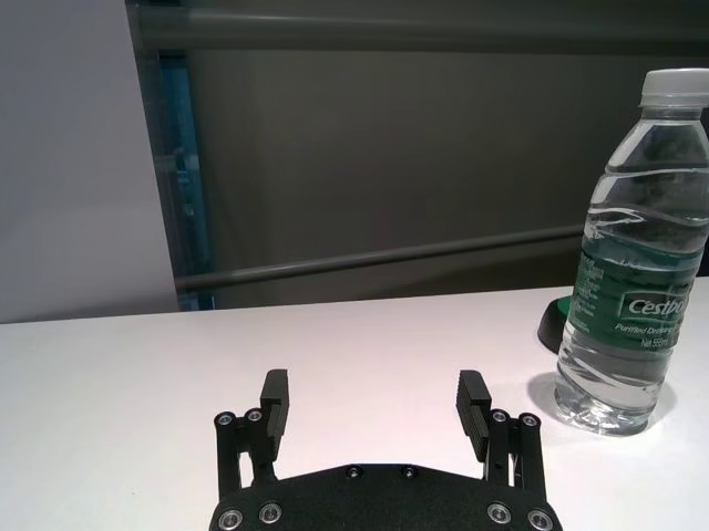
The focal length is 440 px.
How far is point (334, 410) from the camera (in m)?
0.320
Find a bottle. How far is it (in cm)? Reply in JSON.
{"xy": [636, 266], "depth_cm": 24.4}
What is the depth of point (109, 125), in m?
0.419
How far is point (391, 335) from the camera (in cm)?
42.1
